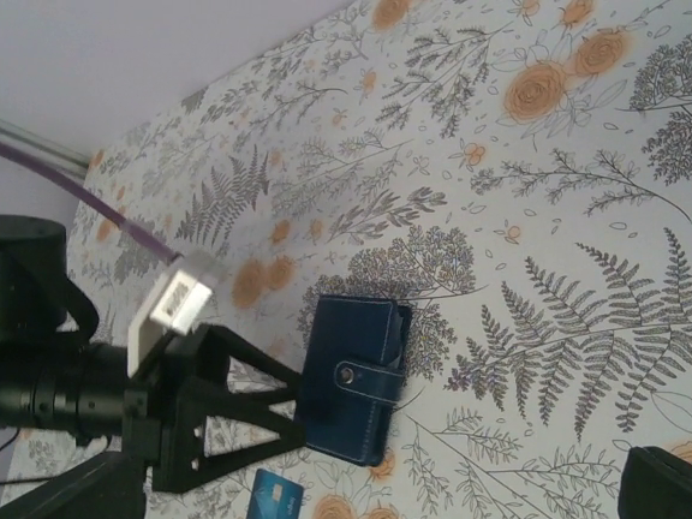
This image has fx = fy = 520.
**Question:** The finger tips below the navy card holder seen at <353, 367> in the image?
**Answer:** yes

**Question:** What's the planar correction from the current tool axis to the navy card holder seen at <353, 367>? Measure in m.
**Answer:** left 0.02 m, down 0.11 m

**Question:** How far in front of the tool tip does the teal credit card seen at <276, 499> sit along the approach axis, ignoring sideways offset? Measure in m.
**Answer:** 0.20 m

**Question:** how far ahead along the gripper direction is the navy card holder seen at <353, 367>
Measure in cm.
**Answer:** 20 cm

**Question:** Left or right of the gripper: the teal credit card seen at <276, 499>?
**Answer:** left

